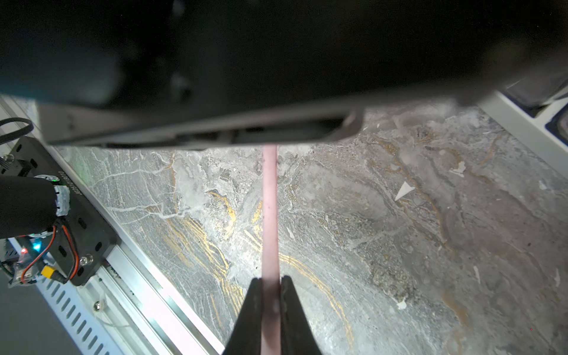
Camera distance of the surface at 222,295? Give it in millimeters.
Roughly 209 mm
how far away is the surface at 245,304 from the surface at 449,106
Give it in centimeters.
Roughly 23.2 cm
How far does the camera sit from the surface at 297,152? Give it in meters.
Roughly 0.207 m
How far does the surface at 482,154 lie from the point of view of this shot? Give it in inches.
Roughly 6.9 in
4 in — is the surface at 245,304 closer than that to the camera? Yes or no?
Yes
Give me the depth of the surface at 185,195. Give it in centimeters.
Roughly 22.6 cm
